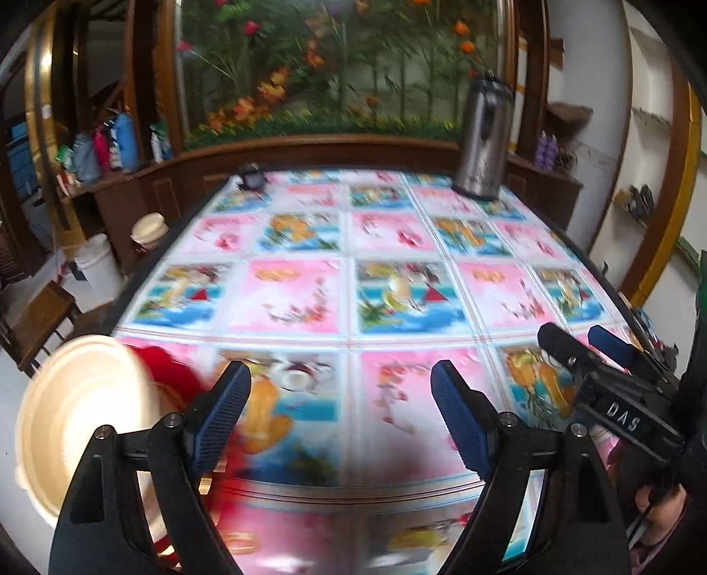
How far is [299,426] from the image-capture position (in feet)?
0.65

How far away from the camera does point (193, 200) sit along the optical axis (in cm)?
133.1

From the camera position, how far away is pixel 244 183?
569 millimetres

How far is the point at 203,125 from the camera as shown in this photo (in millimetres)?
1137

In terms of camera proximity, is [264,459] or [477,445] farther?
[264,459]

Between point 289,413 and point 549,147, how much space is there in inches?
67.21

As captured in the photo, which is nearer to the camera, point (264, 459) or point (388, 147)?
point (264, 459)

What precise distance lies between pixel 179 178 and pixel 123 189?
1.131 ft

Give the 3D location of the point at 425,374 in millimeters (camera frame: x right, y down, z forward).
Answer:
(78, 78, 234)

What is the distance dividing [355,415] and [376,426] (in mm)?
19

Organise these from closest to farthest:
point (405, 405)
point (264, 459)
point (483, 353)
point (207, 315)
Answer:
1. point (264, 459)
2. point (405, 405)
3. point (483, 353)
4. point (207, 315)

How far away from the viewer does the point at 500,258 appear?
1.250ft

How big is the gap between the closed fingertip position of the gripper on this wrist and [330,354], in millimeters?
126

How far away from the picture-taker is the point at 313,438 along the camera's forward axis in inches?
7.51

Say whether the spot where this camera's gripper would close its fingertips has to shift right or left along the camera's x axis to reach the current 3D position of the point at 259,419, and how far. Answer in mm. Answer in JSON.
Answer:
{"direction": "left", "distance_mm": 66}

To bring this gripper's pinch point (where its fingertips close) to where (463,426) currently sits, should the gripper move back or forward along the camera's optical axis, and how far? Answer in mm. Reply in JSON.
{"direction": "back", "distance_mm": 54}

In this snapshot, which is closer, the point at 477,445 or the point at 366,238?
the point at 477,445

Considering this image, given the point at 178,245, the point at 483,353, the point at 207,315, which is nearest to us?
the point at 483,353

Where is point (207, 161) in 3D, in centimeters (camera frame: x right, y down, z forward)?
(-69.8, -67.6, 120.3)

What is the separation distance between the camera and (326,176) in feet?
2.09

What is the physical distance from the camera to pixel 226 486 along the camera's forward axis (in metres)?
0.15

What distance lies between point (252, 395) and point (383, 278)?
0.21m

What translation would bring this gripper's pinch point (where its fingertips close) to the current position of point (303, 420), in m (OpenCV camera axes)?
(-0.029, 0.071, 0.072)

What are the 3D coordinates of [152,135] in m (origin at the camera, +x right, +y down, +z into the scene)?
(-1.038, -0.857, 1.061)

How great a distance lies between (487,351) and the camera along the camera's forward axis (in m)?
0.25

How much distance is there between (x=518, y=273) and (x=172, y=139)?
1584mm

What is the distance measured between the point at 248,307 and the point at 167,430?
0.24 metres
